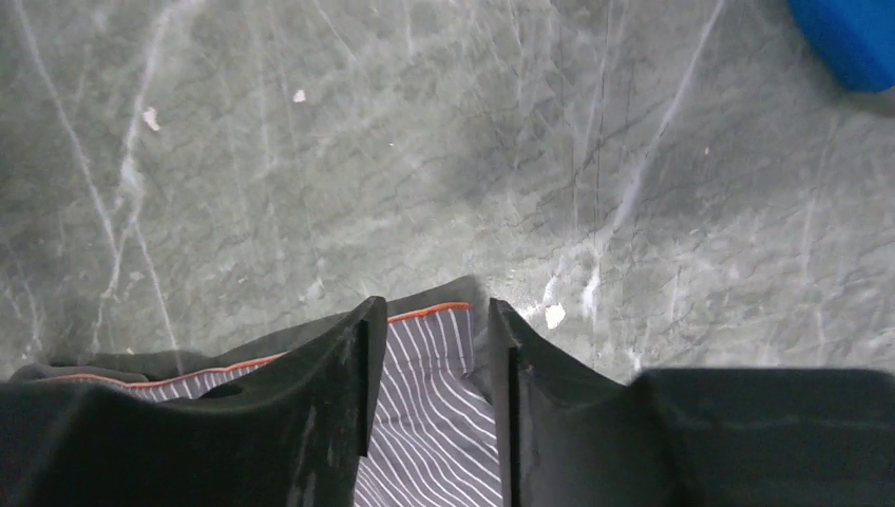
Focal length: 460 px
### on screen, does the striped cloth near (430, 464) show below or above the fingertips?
Below

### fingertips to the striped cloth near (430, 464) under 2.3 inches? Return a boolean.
False

